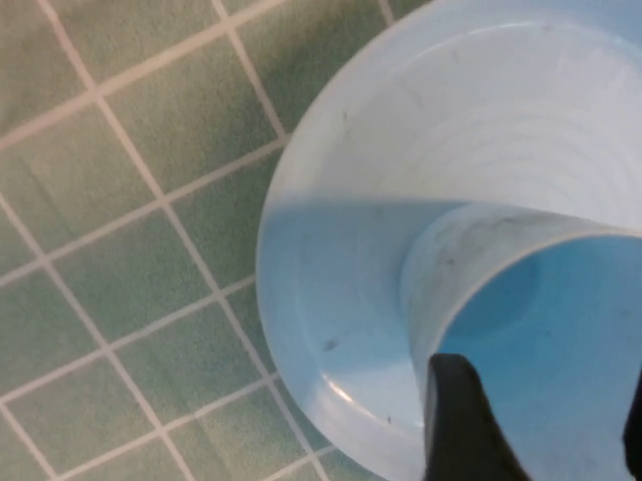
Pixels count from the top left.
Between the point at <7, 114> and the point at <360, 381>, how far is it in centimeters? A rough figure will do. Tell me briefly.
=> About 18 cm.
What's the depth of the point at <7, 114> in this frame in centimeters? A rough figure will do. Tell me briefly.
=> It's about 24 cm away.
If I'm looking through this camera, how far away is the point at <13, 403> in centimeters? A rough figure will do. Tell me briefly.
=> Its depth is about 27 cm.
